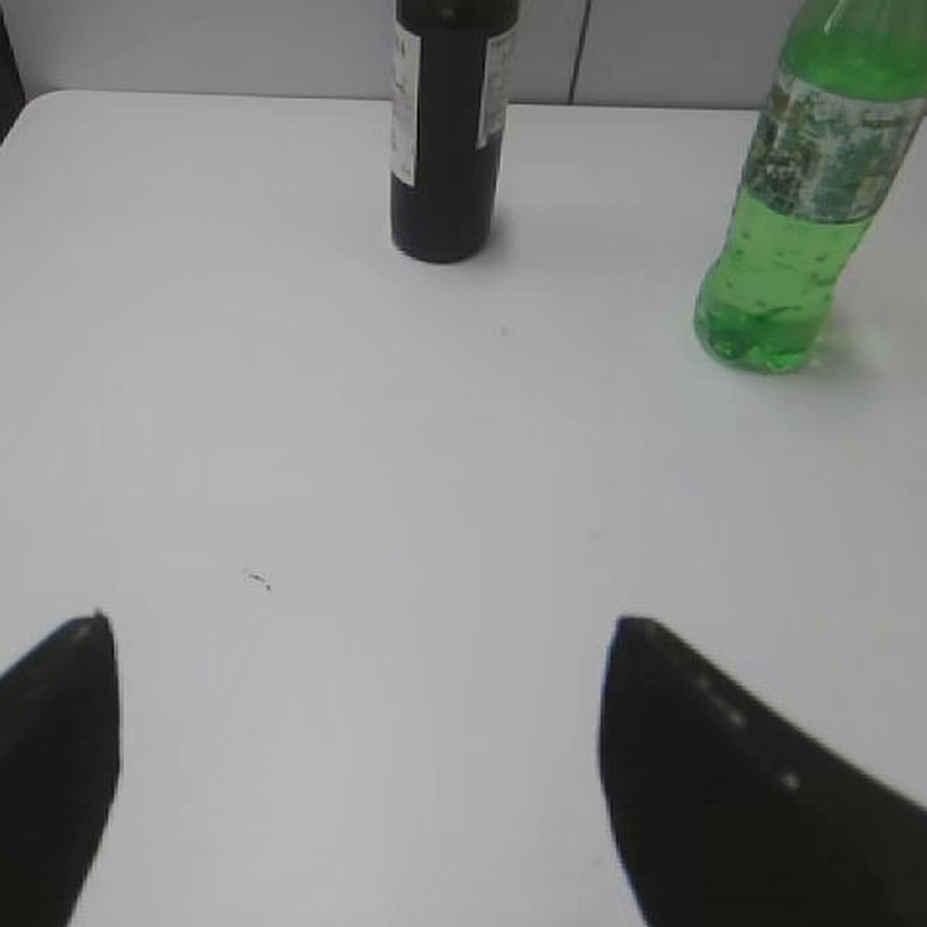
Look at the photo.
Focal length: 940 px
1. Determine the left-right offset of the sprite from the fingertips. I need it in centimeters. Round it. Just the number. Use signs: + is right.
19
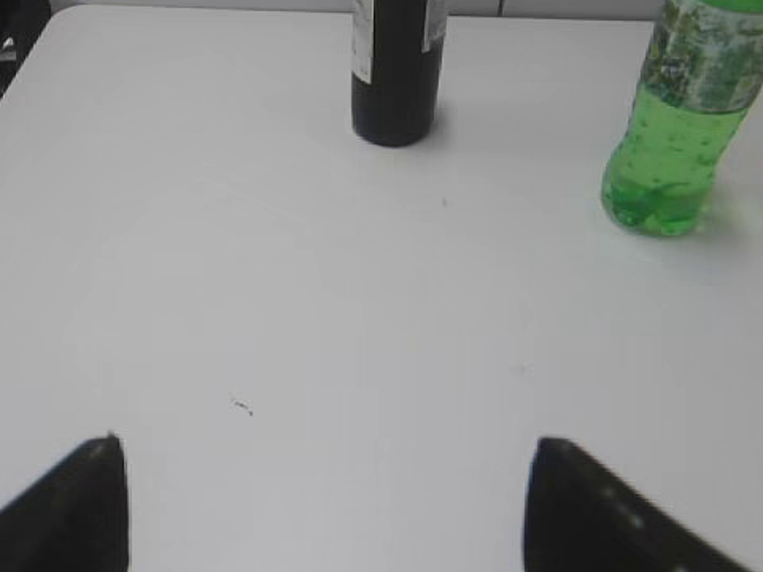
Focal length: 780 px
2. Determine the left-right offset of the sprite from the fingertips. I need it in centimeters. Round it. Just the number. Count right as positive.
18
